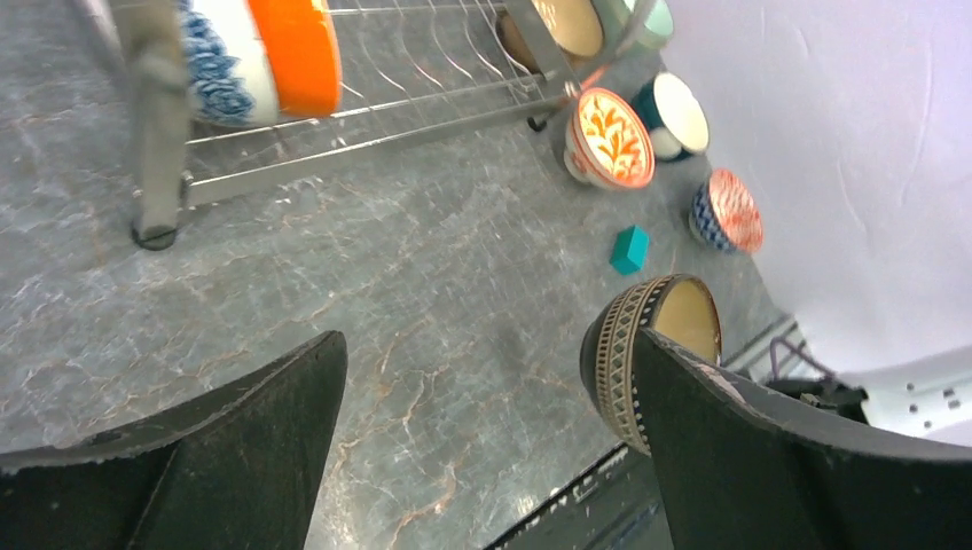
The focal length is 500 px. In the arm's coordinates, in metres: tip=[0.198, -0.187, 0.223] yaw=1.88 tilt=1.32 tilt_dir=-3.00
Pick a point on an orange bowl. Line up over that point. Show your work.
Orange bowl: at (295, 23)
Where the gripper would land: (303, 413)
Offset right in the image ≈ -0.061 m
Offset up in the image ≈ 0.174 m
Image right, in the arm's axes = (cos(yaw), sin(yaw)) = (cos(1.88), sin(1.88)) = (-0.304, 0.953)
Image up, in the arm's axes = (-sin(yaw), cos(yaw)) = (-0.953, -0.304)
Move = offset right × image right + offset up × image up = -0.061 × (-0.304, 0.953) + 0.174 × (-0.953, -0.304) = (-0.147, -0.111) m
Goal = tip + move = (0.198, -0.187) + (-0.147, -0.111) = (0.051, -0.298) m
Length of the move = √((-0.147)² + (-0.111)²) = 0.184 m
Lined up to begin with (within 0.02 m)? 0.184 ≥ 0.02, so no
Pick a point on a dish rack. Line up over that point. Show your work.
Dish rack: at (437, 85)
Where the gripper would land: (303, 413)
Offset right in the image ≈ 0.081 m
Offset up in the image ≈ 0.309 m
Image right, in the arm's axes = (cos(yaw), sin(yaw)) = (cos(1.88), sin(1.88)) = (-0.304, 0.953)
Image up, in the arm's axes = (-sin(yaw), cos(yaw)) = (-0.953, -0.304)
Move = offset right × image right + offset up × image up = 0.081 × (-0.304, 0.953) + 0.309 × (-0.953, -0.304) = (-0.319, -0.017) m
Goal = tip + move = (0.198, -0.187) + (-0.319, -0.017) = (-0.121, -0.204) m
Length of the move = √((-0.319)² + (-0.017)²) = 0.319 m
Lined up to begin with (within 0.02 m)? 0.319 ≥ 0.02, so no
